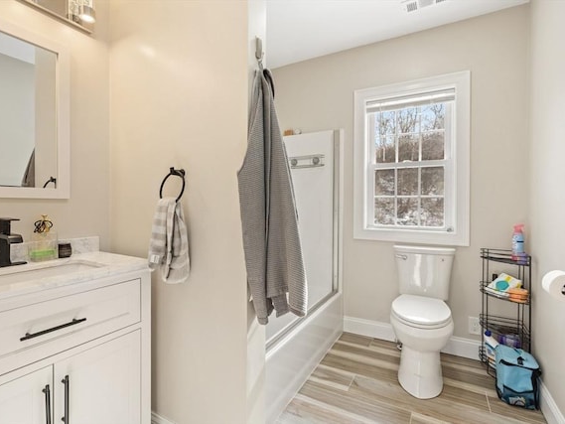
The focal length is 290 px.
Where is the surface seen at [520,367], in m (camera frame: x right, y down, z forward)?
(1.34, 0.88, 1.66)

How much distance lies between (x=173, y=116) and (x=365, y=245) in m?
1.82

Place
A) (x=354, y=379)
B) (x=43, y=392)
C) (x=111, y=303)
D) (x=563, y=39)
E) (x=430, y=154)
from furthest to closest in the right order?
(x=430, y=154), (x=354, y=379), (x=563, y=39), (x=111, y=303), (x=43, y=392)

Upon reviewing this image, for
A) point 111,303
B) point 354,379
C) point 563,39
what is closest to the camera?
point 111,303

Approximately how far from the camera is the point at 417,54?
2.28 m

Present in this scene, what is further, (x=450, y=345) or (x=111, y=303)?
(x=450, y=345)

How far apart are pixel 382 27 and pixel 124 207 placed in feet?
7.25

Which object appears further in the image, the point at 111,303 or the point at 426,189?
the point at 426,189

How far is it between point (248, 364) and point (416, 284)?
149 cm

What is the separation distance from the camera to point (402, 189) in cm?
244

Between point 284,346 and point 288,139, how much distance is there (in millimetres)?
1799

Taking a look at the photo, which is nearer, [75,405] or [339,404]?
[75,405]

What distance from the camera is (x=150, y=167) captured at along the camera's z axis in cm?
150

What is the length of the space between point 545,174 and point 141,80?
228 centimetres

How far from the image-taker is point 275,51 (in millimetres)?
2583

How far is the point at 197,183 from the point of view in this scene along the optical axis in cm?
135

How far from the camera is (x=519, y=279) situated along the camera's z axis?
6.51 feet

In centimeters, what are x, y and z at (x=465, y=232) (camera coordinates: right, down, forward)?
(134, 15, 216)

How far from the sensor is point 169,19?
1.40m

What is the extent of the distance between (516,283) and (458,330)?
561 mm

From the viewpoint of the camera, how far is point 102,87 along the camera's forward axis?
1.62m

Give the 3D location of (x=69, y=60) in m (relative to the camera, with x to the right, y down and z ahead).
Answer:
(-1.07, -0.76, 1.46)

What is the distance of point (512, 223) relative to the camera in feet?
6.65
